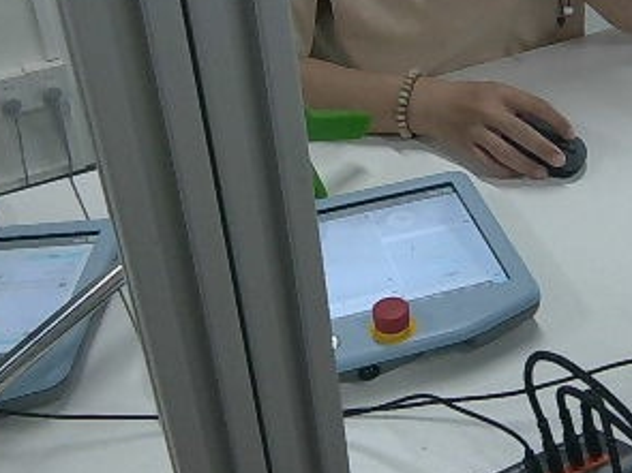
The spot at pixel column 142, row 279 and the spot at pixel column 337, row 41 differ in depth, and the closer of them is the spot at pixel column 142, row 279.
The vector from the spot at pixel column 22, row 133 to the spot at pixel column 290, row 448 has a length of 2076 millimeters.
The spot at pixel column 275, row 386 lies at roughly 365 millimeters from the camera.
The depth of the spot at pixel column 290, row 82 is 308 millimeters.
